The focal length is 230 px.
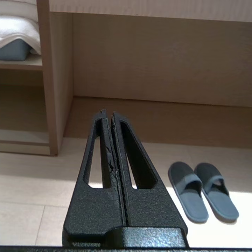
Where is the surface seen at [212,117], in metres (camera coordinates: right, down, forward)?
(0.488, -0.048, 1.383)

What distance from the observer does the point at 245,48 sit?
4.245ft

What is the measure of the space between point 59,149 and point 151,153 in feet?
1.411

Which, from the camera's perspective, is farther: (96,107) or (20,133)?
(96,107)

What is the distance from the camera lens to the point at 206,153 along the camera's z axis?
113.9 cm

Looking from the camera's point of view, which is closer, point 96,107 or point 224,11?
point 224,11

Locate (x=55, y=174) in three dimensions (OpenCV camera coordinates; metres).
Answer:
(-0.295, 0.201, 0.913)

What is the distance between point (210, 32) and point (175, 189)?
0.829 m

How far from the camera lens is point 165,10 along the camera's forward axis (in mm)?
666

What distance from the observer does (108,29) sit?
118.8 centimetres

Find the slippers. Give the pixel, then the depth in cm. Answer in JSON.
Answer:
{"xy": [188, 193], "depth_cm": 92.0}

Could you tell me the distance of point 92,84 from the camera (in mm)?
1359

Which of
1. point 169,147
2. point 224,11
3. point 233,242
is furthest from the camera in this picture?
point 169,147

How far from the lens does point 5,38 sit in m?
0.686

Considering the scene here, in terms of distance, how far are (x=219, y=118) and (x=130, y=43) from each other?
662mm

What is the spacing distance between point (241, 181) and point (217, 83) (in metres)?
0.615

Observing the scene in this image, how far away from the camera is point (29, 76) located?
4.129 feet

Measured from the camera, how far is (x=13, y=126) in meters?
0.995
